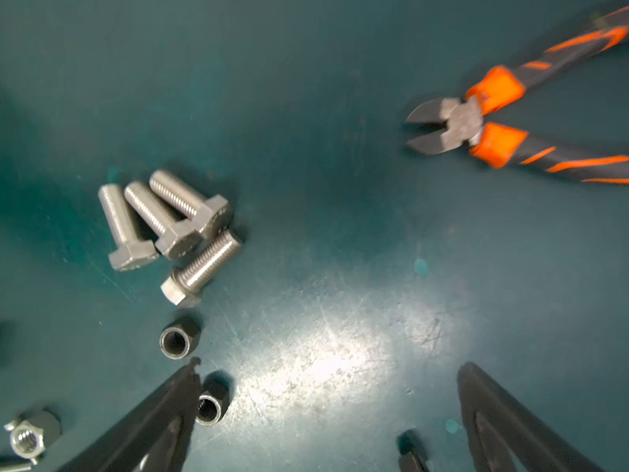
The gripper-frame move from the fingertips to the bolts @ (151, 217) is 4.2 inches to the left, 0.8 inches up and 3.5 inches forward.
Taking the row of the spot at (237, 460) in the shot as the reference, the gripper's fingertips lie above it.
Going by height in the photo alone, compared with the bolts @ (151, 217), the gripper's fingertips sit lower.
